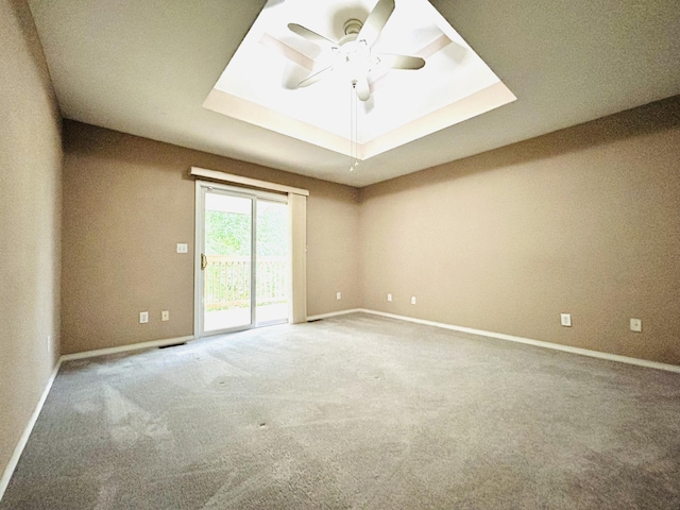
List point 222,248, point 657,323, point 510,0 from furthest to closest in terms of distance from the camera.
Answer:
1. point 222,248
2. point 657,323
3. point 510,0

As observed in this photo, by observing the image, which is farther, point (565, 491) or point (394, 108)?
point (394, 108)

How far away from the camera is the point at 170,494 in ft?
3.68

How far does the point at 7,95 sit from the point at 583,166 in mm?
4398

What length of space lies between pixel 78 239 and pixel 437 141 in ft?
13.2

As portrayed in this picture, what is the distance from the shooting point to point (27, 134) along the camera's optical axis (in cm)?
155

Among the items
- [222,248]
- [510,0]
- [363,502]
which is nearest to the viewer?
[363,502]

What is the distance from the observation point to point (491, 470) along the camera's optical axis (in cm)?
125

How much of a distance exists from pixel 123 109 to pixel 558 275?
15.5 ft

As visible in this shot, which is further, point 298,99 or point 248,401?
point 298,99

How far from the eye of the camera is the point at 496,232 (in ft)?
11.4

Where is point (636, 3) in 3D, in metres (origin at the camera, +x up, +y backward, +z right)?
(1.39, -1.49, 1.64)

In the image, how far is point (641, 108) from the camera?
2514mm

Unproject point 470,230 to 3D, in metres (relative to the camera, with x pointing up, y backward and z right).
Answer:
(0.34, -3.73, 1.80)

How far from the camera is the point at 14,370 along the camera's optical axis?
4.45 feet

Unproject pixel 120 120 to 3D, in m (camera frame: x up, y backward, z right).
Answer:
(1.36, -2.73, -2.22)

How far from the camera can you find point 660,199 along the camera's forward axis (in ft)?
8.00

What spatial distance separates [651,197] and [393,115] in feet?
8.69

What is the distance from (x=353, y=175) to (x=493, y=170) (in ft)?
6.86

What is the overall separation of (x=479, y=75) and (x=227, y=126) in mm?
2579

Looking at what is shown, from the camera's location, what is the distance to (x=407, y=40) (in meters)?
2.53

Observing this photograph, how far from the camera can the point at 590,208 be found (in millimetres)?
2791
